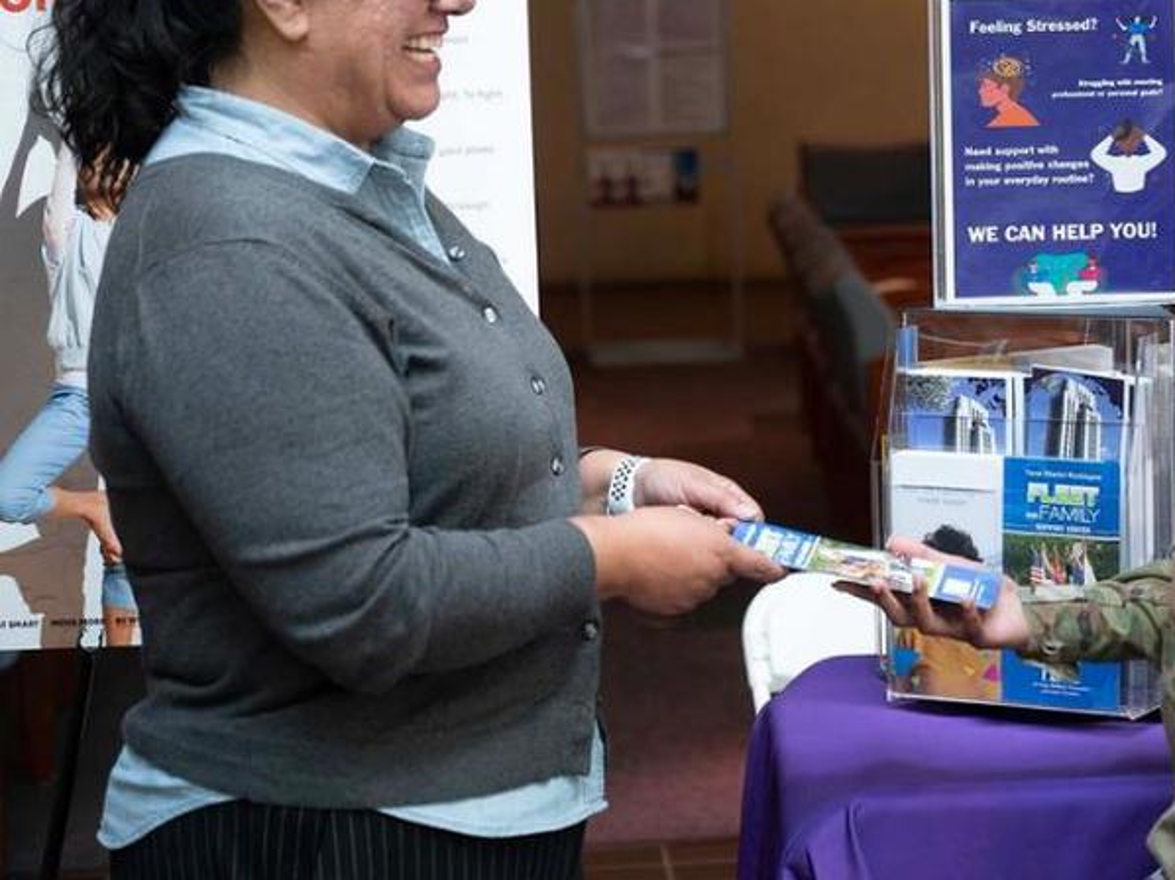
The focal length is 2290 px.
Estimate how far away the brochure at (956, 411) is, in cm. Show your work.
Endpoints: (890, 407), (1023, 414)
True size ≈ 13.5 cm
Size in pixels = sqrt((1023 - 890)^2 + (414 - 407)^2) = 133 px
Depth = focal length * true size / size in pixels = 2290 * 13.5 / 133 = 232.4 cm
